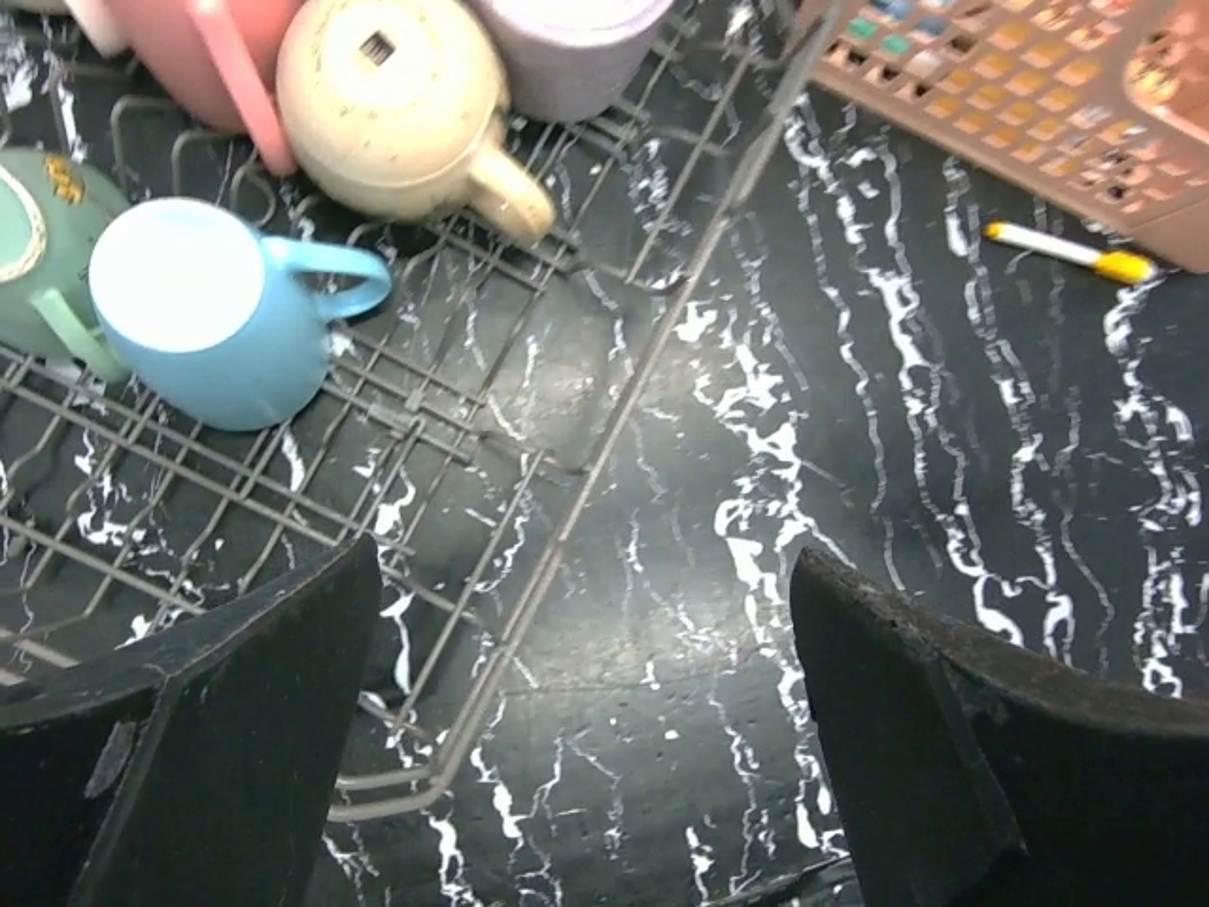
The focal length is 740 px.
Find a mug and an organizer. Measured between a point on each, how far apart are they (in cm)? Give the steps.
Mug: at (208, 307), depth ≈ 26.4 cm
Organizer: at (1072, 99), depth ≈ 38.6 cm
Gap in the image plane ≈ 41.4 cm
Depth gap = 38.6 - 26.4 = 12.2 cm
Distance = √(gap in the image plane² + depth gap²) = √(41.4² + 12.2²) = 43.2 cm
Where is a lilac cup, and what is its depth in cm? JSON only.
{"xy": [573, 55], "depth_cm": 32.6}
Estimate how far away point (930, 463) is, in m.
0.441
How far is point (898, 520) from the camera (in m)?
0.436
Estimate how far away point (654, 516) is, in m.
0.410
